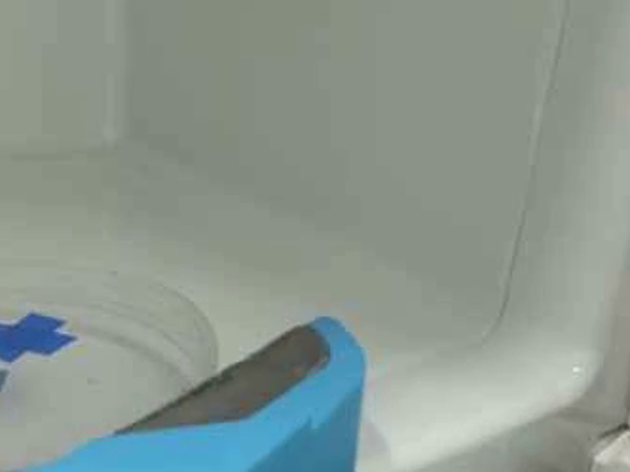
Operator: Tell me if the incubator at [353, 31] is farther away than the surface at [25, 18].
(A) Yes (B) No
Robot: (B)
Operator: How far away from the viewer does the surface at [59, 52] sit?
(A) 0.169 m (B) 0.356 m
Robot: (B)
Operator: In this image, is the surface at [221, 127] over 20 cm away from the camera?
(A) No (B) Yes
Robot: (B)
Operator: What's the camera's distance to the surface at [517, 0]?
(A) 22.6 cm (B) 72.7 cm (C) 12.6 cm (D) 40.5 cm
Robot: (A)
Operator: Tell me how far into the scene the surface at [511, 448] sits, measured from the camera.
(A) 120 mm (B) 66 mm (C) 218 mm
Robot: (C)
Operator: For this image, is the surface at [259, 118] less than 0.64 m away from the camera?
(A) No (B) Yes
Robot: (B)
